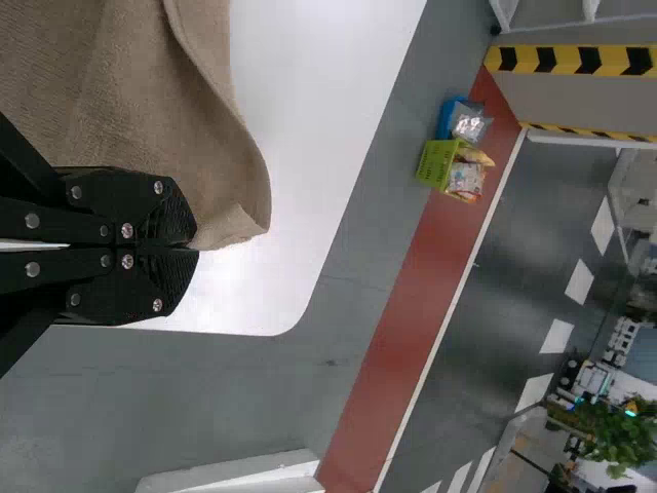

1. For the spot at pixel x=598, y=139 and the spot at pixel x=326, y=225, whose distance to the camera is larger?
The spot at pixel x=598, y=139
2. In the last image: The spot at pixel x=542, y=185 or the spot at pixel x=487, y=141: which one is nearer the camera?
The spot at pixel x=487, y=141
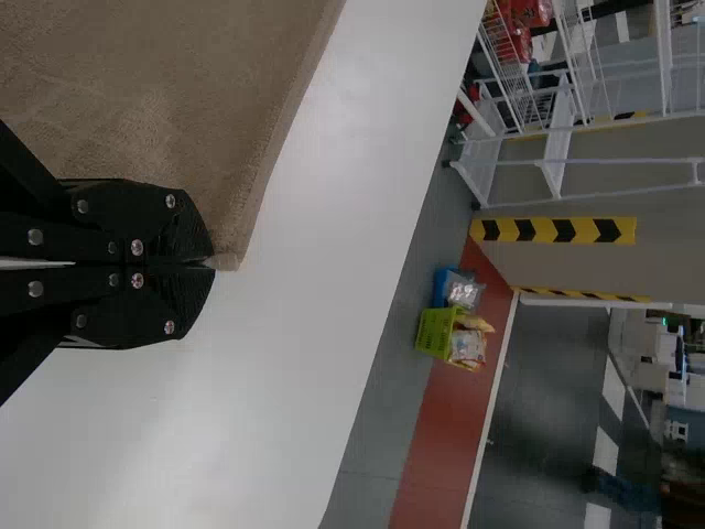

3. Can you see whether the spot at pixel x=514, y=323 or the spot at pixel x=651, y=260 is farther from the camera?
The spot at pixel x=514, y=323
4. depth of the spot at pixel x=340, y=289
0.43 m
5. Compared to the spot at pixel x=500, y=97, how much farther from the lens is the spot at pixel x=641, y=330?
3.97 m
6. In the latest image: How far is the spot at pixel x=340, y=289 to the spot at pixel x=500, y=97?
2.02 m
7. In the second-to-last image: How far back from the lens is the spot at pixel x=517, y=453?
5.64 m
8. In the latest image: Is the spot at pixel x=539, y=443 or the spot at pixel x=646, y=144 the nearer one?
The spot at pixel x=646, y=144
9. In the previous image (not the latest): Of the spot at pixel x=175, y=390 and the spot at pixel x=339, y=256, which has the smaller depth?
The spot at pixel x=175, y=390
